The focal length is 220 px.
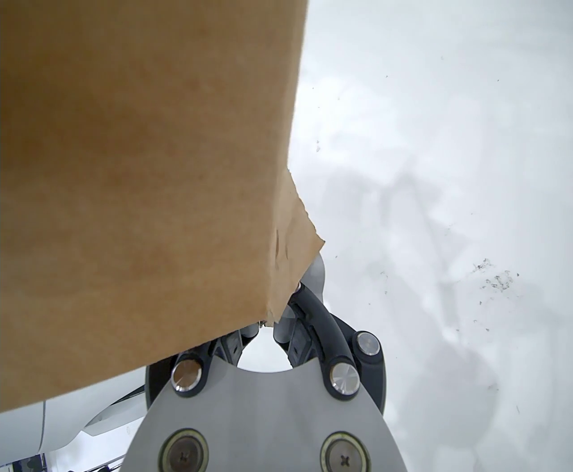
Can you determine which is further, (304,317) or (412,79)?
(412,79)

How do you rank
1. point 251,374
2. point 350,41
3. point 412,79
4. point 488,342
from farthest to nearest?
point 350,41, point 412,79, point 488,342, point 251,374

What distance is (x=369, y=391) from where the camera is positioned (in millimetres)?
61

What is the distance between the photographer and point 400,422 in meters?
0.160

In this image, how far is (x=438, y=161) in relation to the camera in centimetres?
16.3

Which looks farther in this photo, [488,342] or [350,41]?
[350,41]

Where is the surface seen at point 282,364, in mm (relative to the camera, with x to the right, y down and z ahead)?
(12, 148, 236)

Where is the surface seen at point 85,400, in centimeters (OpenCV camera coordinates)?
(-21.3, 19.5, 23.5)

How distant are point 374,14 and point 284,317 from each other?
307 mm

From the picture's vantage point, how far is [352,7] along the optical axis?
0.220 metres

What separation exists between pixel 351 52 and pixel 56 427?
529mm

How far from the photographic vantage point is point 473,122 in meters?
0.149

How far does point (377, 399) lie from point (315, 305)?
0.034 metres

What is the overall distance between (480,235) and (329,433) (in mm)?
172

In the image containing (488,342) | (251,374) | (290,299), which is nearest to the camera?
(251,374)

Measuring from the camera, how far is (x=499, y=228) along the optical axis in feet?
0.446

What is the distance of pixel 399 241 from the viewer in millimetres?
177

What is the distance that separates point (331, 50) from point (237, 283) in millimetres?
295

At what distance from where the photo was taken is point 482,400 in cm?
13.1

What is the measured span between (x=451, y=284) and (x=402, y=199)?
0.076 metres

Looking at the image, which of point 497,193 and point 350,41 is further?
point 350,41

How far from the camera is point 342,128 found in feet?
0.716

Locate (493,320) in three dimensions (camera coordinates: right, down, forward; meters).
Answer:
(0.154, 0.061, 0.133)
